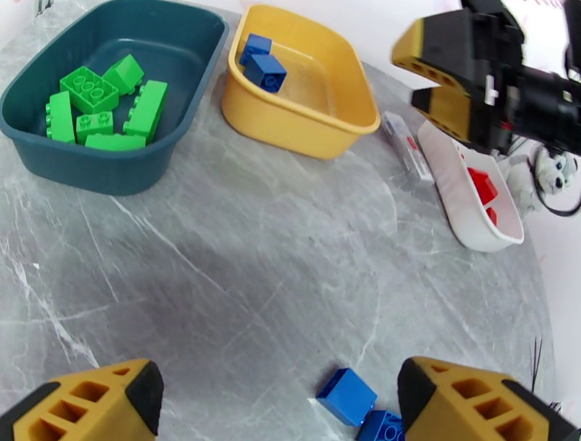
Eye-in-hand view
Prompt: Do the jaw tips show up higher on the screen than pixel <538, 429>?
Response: Yes.

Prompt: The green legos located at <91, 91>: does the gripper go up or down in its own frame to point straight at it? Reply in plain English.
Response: In the gripper's own frame, pointing straight at the green legos located at <91, 91> requires the gripper to move up.

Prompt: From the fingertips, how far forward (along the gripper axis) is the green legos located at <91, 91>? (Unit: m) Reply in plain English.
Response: The gripper's remaining advance to be level with the green legos located at <91, 91> is 0.187 meters.

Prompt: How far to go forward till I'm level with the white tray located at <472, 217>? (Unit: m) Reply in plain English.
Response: For the fingertips to be even with the white tray located at <472, 217>, the arm must advance 0.239 meters.

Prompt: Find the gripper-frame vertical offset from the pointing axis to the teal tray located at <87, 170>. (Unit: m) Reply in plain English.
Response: The gripper's vertical error to the teal tray located at <87, 170>, expressed in its own frame, is 0.041 meters up.

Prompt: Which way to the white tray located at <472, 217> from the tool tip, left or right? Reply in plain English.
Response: In this image, the white tray located at <472, 217> sits on the gripper's right.

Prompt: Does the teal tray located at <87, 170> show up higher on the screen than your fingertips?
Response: Yes.

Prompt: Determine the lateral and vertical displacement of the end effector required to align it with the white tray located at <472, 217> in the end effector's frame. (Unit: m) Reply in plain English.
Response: To line the gripper up with the white tray located at <472, 217> in its own frame, it should move 0.240 meters right and 0.057 meters down.

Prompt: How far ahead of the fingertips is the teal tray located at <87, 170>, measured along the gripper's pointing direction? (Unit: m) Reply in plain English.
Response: The remaining forward travel before the fingers are even with the teal tray located at <87, 170> is 0.105 meters.

